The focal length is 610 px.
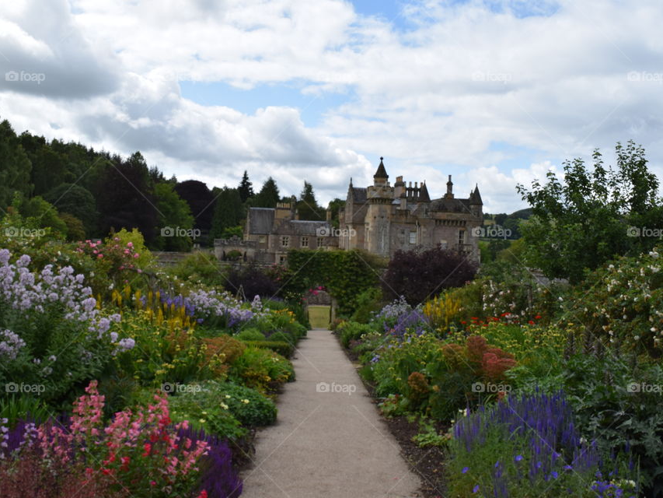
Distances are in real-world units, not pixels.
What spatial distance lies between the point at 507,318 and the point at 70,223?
37.0m

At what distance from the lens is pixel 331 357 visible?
44.4 feet

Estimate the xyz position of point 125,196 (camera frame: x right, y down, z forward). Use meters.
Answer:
(-16.57, -4.22, 49.07)

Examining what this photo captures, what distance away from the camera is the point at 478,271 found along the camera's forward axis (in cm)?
1729

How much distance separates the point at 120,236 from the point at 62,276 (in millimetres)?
14957

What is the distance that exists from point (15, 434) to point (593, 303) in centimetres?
783

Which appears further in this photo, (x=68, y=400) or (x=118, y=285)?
(x=118, y=285)

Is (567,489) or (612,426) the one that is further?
(612,426)

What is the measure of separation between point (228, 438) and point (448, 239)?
4242 cm

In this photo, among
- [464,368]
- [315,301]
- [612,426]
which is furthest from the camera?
[315,301]

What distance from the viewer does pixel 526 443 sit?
4.60 m

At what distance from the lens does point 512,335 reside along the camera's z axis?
966 centimetres

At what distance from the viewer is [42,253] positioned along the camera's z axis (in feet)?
33.7

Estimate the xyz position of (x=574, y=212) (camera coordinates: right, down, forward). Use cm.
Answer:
(492, -73, 1254)

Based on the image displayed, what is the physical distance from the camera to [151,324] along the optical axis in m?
8.71

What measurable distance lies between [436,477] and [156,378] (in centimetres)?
318

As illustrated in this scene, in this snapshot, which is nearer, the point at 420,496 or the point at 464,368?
the point at 420,496

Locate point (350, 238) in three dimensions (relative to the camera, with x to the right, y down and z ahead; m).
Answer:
(1.54, -0.83, 48.66)

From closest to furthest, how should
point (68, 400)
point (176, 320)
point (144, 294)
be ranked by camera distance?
point (68, 400)
point (176, 320)
point (144, 294)

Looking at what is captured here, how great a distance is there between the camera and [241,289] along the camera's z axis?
21.3m

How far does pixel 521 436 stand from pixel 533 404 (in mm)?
379

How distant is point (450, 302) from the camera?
13335 millimetres

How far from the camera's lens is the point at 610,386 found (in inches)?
182
